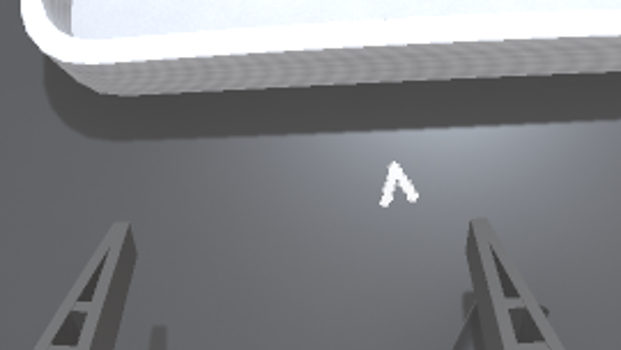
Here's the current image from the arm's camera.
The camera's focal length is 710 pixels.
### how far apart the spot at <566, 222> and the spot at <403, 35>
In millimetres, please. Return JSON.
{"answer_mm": 51}

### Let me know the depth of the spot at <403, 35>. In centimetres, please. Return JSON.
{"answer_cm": 13.7}

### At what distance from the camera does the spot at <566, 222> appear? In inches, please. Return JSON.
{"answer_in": 5.5}

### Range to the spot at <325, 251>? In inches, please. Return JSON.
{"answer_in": 5.8}

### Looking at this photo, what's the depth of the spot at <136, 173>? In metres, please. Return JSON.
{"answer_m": 0.160}

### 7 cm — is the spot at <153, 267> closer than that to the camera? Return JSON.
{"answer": false}

